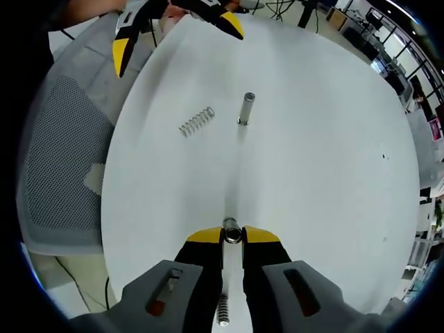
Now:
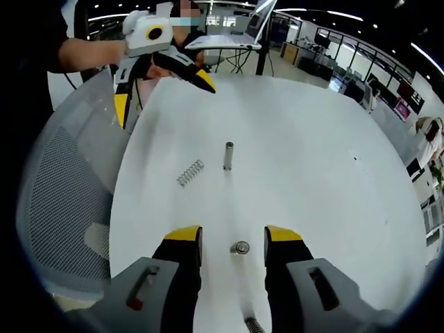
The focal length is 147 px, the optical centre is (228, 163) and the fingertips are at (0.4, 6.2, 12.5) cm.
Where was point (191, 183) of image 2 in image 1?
[196, 133]
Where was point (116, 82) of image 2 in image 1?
[118, 26]
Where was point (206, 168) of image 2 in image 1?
[217, 117]
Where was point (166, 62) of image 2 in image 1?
[185, 2]
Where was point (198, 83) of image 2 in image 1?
[222, 26]
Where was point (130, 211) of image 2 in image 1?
[125, 160]
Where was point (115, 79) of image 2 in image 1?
[118, 23]
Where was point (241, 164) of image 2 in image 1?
[260, 121]
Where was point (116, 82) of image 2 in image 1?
[119, 26]
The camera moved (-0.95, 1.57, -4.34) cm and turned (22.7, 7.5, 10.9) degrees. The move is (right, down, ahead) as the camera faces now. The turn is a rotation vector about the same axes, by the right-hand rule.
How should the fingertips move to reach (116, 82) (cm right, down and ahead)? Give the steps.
Same point in image 1: (118, 26)
Lens distortion: too large to triangulate
Depth by eye ≈ 14.4 cm
Right of the camera ≈ -16.5 cm
Down from the camera ≈ -12.0 cm
Offset = (right, down, depth) - fingertips = (-16.5, -12.0, 14.4) - (0.4, 6.2, 12.5) = (-16.9, -18.2, 1.9) cm
If I closed now, would that point be between the fingertips? no
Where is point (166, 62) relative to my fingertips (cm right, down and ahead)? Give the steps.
Same point in image 1: (185, 2)
Lens distortion: too large to triangulate
Depth by eye ≈ 19.1 cm
Right of the camera ≈ -10.6 cm
Down from the camera ≈ -17.2 cm
Offset = (right, down, depth) - fingertips = (-10.6, -17.2, 19.1) - (0.4, 6.2, 12.5) = (-11.0, -23.4, 6.6) cm
If I closed now, would that point be between the fingertips? no
